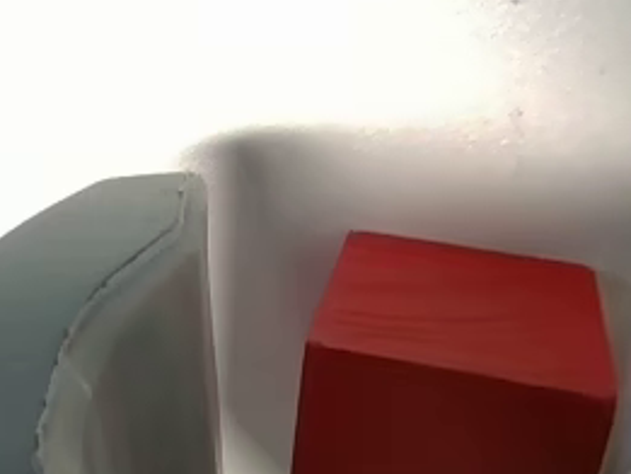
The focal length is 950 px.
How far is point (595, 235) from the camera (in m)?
0.146
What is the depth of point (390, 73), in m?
0.145
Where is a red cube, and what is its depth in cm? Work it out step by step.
Location: (458, 388)
Edge pixels: (300, 387), (610, 421)
Size in the image = √((610 − 300)² + (421 − 387)²) = 312 px
True size ≈ 3.9 cm
Depth = focal length × true size / size in the image = 950 × 3.9 / 312 = 11.9 cm
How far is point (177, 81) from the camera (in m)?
0.156
